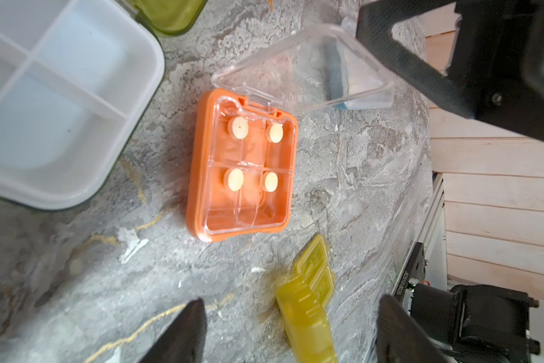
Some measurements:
Query: What advance is still needed to bring the fingertips level with the orange box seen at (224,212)? [centimetres]
Result: 4.6
Query: Left/right offset of the orange box with respect to the end effector? [centimetres] Count left as positive.
Result: 3.2
